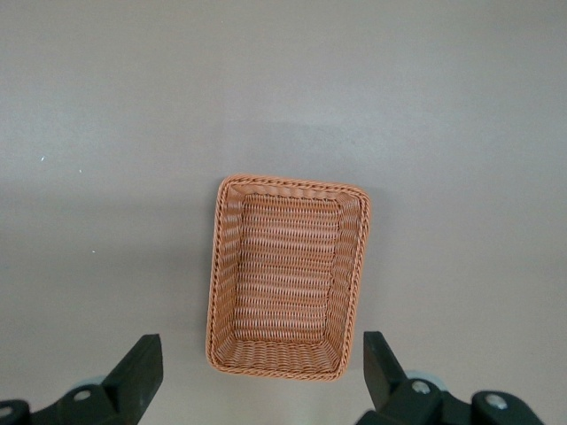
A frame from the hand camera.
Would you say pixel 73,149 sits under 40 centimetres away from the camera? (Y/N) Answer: N
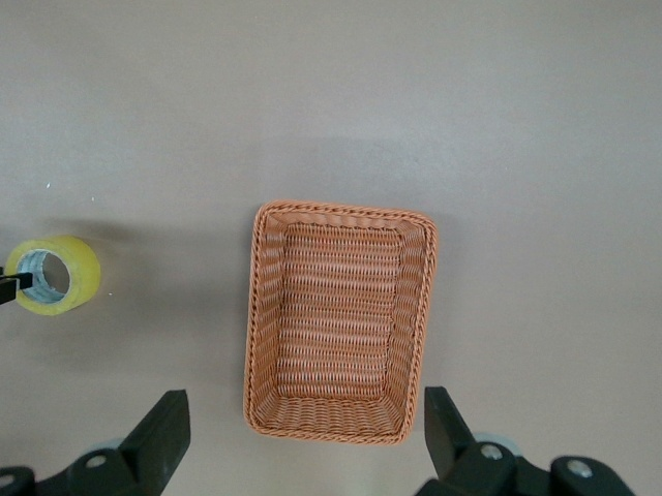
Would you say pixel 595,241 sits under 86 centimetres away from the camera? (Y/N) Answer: Y
